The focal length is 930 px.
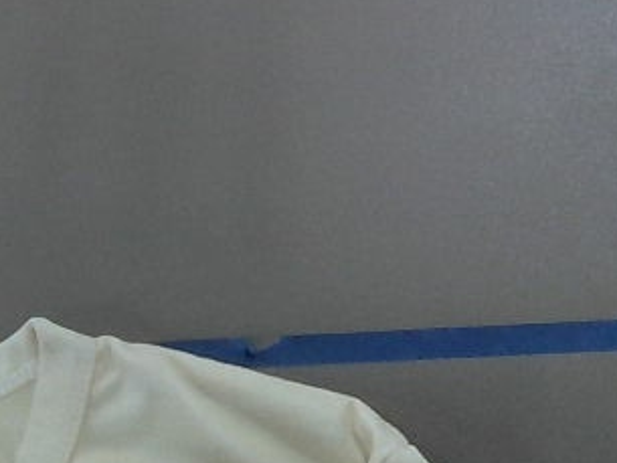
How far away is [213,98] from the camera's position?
34.1 centimetres

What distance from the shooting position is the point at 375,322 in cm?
30.9

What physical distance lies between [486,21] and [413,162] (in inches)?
2.41

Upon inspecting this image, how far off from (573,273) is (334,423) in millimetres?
91

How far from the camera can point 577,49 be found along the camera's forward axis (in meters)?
0.325

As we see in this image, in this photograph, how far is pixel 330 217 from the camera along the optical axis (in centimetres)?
32.1

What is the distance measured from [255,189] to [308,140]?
2.5cm

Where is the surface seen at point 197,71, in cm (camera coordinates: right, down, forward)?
(-4.0, -5.8, 34.5)

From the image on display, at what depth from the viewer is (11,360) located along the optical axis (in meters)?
0.320

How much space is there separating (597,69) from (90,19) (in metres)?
0.189

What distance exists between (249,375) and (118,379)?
0.042m

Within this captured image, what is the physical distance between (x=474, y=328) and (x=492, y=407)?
2.5cm

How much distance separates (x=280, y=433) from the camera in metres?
0.299

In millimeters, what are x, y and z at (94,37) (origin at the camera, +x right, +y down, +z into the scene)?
(-79, -72, 355)

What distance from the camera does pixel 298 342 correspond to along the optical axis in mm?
311

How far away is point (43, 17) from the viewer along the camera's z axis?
1.185 feet

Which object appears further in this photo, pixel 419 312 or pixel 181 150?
pixel 181 150

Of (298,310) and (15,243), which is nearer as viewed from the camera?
(298,310)

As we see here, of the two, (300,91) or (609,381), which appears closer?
(609,381)

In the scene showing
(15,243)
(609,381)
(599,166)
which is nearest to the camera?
(609,381)

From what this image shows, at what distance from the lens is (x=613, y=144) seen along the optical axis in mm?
313

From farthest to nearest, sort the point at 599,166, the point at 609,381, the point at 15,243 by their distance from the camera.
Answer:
the point at 15,243 → the point at 599,166 → the point at 609,381

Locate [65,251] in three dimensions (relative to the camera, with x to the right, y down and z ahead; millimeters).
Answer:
(-82, 6, 332)
